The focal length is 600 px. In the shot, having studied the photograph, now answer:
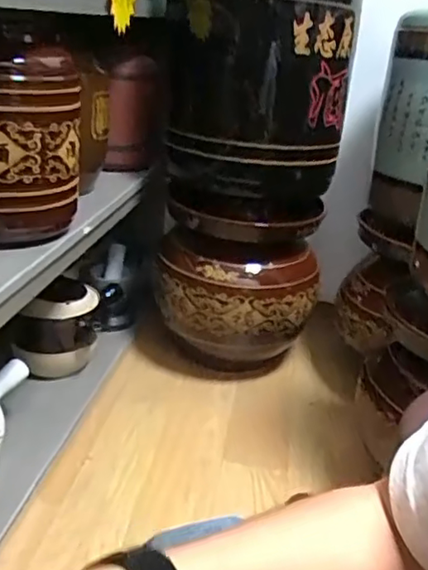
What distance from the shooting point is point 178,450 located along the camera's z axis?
1109 millimetres

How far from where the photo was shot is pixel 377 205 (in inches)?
44.91

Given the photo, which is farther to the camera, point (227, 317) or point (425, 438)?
point (227, 317)

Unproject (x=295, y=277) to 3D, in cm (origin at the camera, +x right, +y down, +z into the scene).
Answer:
(16.6, -1.6, 120.8)

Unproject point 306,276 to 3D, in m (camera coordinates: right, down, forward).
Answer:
(0.189, -0.018, 1.215)

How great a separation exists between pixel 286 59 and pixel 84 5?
16.39 inches

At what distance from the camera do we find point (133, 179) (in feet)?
4.419

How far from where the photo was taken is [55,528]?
932 mm

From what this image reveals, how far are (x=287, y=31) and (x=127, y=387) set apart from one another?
0.754m

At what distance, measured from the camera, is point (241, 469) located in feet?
3.635

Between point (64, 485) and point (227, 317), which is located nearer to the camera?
point (64, 485)

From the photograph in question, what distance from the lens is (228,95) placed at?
118.1 cm

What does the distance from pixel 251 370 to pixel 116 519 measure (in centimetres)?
47.5

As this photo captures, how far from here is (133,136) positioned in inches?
49.05

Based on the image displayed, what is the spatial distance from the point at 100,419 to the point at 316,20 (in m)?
0.804

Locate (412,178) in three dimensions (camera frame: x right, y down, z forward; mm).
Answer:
(362, -194, 1075)

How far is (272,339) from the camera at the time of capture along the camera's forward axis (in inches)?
49.52

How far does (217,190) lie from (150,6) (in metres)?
0.378

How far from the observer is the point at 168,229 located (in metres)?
1.377

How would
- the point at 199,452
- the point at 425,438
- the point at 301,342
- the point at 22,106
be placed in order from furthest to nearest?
the point at 301,342 → the point at 199,452 → the point at 22,106 → the point at 425,438

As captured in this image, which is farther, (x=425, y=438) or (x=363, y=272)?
(x=363, y=272)

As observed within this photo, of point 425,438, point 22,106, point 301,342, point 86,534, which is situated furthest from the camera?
point 301,342

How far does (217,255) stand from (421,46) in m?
0.530
